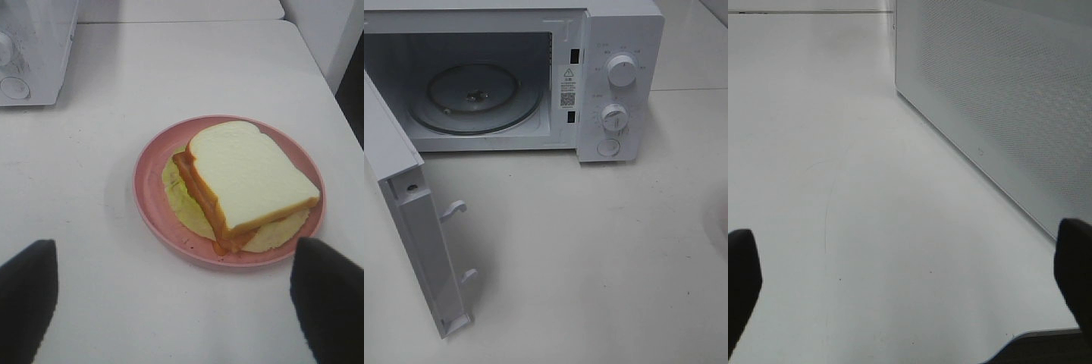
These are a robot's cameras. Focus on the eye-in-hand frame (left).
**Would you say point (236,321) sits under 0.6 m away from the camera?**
Yes

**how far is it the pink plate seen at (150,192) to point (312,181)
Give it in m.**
0.179 m

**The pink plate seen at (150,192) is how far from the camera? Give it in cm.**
42.6 cm

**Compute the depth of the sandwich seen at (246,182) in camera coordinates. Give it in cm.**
38.8 cm

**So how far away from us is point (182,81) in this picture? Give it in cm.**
57.6 cm

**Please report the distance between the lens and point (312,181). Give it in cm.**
41.8 cm

